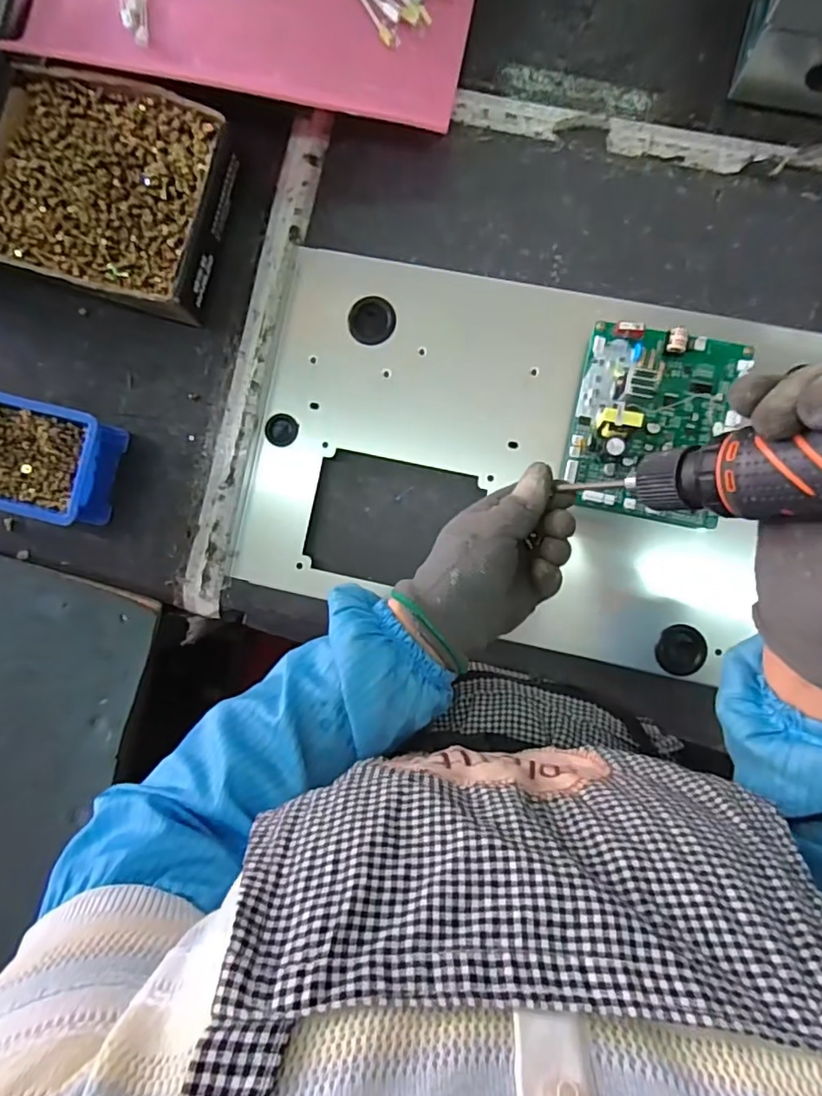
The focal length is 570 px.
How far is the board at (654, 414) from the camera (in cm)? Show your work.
Opposite edges: (682, 327), (640, 518)
Real span ≈ 15.4 cm
Apparent span = √((682 - 640)² + (518 - 327)²) = 196 px
Distance = focal length · real span / apparent span = 570 · 15.4 / 196 = 44.8 cm
